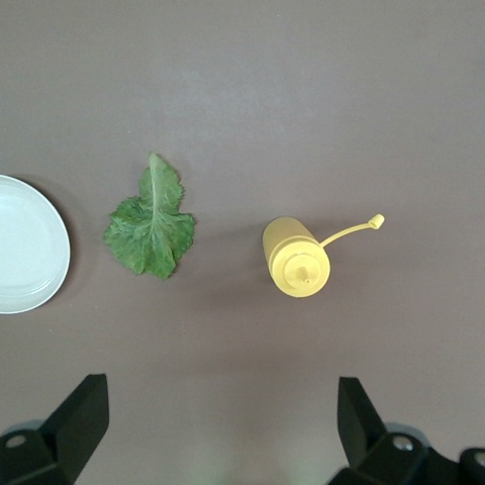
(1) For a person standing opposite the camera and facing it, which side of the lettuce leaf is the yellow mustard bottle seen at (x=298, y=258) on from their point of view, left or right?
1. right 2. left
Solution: 2
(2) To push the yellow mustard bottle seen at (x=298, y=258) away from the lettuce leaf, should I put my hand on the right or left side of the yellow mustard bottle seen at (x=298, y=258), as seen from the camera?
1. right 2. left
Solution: 2
